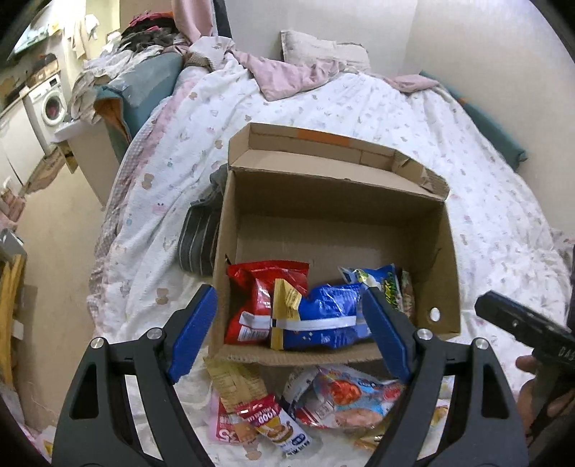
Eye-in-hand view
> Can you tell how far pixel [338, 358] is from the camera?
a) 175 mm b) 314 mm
a
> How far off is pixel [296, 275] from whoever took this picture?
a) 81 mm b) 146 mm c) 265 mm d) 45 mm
c
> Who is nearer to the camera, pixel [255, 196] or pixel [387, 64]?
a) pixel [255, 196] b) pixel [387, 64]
a
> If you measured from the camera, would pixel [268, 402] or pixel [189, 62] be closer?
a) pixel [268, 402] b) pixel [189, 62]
a
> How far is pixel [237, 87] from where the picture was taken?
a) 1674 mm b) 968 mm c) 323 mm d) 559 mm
d
